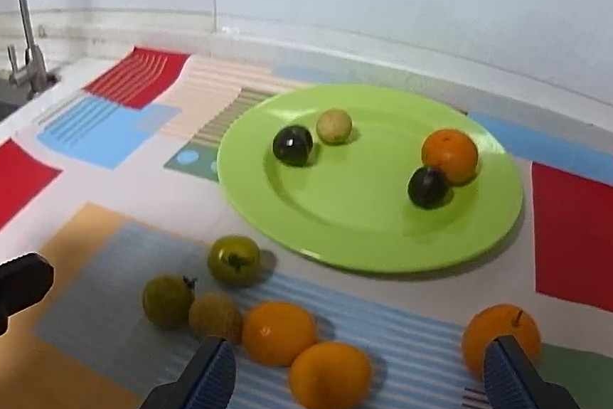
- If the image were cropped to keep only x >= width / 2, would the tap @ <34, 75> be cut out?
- yes
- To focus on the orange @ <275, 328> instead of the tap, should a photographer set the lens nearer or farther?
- nearer
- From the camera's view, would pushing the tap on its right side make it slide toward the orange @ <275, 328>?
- no
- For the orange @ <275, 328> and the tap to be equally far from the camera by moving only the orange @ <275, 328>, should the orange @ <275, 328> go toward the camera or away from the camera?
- away from the camera
